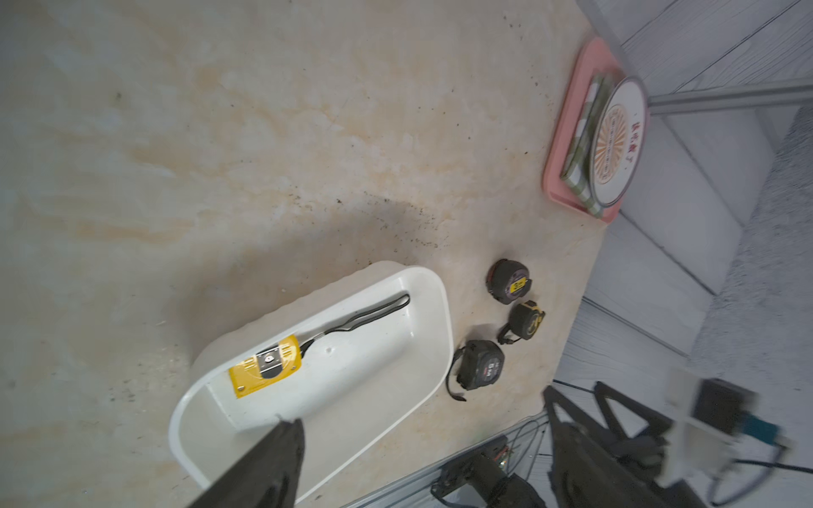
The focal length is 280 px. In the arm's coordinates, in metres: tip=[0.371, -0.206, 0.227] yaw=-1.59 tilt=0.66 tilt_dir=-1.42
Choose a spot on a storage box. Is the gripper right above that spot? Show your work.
Storage box: at (374, 383)
Where the gripper would land: (272, 259)
Offset right in the picture ≈ 0.085 m
Offset up in the picture ≈ -0.164 m
Picture right, in the arm's axes = (cos(yaw), sin(yaw)) = (cos(-1.59), sin(-1.59)) = (-0.019, -1.000)
Picture up, in the arm's axes = (-sin(yaw), cos(yaw)) = (1.000, -0.019)
Move = offset right × picture right + offset up × picture up = 0.085 × (-0.019, -1.000) + (-0.164) × (1.000, -0.019) = (-0.166, -0.082) m
Goal = tip + move = (0.371, -0.206) + (-0.166, -0.082) = (0.205, -0.288) m
Distance to move = √((-0.166)² + (-0.082)²) = 0.185 m
Lined up (within 0.02 m)? 0.185 ≥ 0.02, so no
